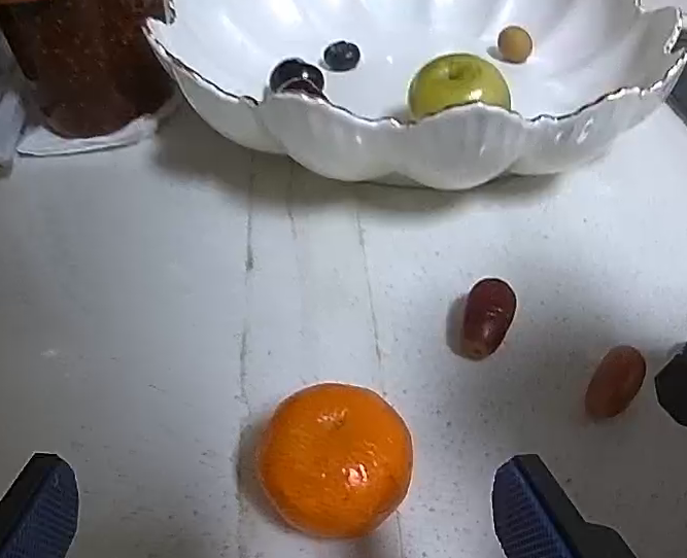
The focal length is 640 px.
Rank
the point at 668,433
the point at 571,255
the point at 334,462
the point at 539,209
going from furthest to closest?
the point at 539,209 → the point at 571,255 → the point at 668,433 → the point at 334,462

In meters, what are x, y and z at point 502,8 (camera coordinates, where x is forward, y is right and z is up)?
(0.401, 0.112, 0.186)

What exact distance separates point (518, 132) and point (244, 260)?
125 mm

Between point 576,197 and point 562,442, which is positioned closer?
point 562,442

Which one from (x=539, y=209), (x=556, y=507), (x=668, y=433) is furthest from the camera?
(x=539, y=209)

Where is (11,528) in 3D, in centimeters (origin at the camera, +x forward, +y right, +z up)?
(8.2, -5.0, -3.9)

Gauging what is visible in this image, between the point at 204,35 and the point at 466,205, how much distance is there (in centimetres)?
17.9

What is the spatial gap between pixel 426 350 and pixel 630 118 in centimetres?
13.2

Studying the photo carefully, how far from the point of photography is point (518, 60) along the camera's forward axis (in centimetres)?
36.7

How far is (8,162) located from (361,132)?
243mm

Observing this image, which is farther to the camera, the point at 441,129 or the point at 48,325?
the point at 48,325

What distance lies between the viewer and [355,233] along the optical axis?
27.8cm

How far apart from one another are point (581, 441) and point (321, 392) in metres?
0.091

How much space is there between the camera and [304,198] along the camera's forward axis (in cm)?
29.8

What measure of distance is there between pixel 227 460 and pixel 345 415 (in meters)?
0.054

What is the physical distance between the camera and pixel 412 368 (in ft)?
0.737

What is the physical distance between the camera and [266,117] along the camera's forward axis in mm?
236

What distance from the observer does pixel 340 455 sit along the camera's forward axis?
0.164m

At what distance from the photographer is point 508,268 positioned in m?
0.258

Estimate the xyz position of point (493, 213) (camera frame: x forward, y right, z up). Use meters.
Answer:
(0.282, 0.069, 0.030)

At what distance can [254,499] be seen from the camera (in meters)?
0.191

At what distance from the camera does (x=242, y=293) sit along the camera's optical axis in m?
0.256

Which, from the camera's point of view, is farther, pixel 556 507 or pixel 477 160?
pixel 477 160
